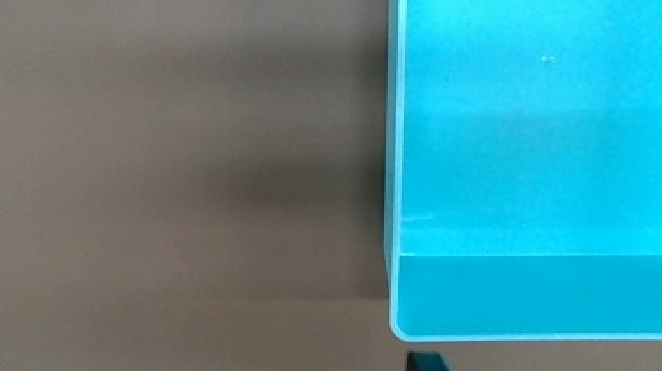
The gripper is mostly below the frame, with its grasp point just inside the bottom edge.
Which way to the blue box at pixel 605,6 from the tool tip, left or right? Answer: right
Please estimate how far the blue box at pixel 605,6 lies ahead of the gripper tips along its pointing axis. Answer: about 0.324 metres
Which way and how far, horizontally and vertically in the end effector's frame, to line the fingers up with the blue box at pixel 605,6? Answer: 0.257 metres right, 0.100 metres up
